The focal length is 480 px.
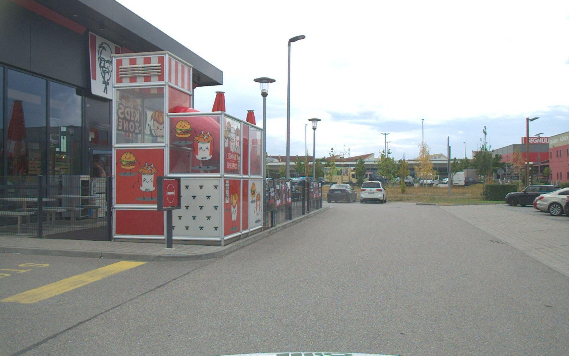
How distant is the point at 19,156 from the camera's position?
1823 centimetres

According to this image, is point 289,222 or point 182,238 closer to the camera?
point 182,238

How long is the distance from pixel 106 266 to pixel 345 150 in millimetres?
68868

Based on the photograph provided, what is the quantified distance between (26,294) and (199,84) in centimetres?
1956

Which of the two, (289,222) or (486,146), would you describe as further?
(486,146)

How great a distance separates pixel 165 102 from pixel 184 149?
117 cm

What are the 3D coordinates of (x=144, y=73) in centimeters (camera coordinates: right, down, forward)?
(-297, -200, 987)

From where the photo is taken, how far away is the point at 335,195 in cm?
3671

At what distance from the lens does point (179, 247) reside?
9097 mm

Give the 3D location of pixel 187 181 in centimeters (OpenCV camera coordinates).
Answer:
(-204, 13, 964)

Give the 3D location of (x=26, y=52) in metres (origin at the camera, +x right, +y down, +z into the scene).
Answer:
(-7.42, -3.29, 13.51)

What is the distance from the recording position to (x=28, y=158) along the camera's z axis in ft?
61.0

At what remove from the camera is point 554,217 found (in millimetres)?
20982

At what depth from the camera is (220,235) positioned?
951cm

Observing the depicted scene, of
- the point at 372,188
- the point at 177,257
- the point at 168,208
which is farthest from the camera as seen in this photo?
the point at 372,188

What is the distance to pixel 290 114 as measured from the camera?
16286 millimetres

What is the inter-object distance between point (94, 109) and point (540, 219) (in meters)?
18.3

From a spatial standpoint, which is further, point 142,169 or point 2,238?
point 2,238

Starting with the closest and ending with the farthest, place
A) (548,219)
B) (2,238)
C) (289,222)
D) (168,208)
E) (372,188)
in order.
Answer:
1. (168,208)
2. (2,238)
3. (289,222)
4. (548,219)
5. (372,188)

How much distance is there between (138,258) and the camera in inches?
328

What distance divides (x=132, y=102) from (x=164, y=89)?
136cm

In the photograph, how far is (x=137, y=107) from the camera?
35.5 feet

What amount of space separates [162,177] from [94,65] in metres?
9.30
